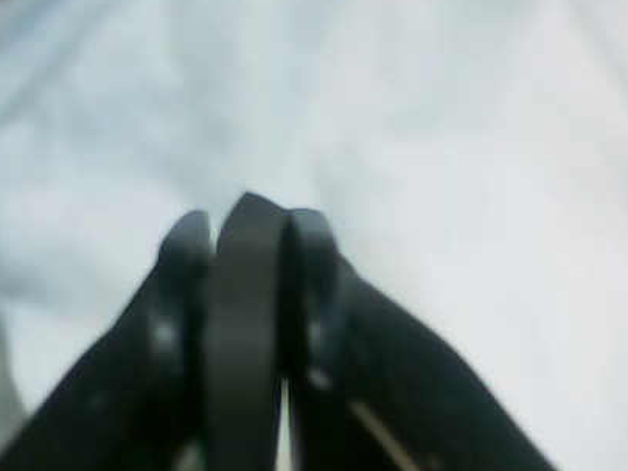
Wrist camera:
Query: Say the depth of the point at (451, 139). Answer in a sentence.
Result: It's roughly 219 millimeters from the lens.
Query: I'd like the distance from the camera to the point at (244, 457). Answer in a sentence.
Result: Its depth is about 91 millimeters.
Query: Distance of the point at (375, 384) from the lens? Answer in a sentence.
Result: The point at (375, 384) sits about 83 millimeters away.
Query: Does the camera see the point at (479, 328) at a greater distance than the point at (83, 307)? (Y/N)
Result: N
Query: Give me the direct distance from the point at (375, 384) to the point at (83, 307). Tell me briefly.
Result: Roughly 177 millimeters in a straight line.
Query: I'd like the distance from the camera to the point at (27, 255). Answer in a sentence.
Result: The point at (27, 255) sits about 256 millimeters away.
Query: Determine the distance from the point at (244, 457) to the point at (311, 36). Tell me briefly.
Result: Estimated: 173 millimeters.
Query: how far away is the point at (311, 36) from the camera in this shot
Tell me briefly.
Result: 245 millimeters.
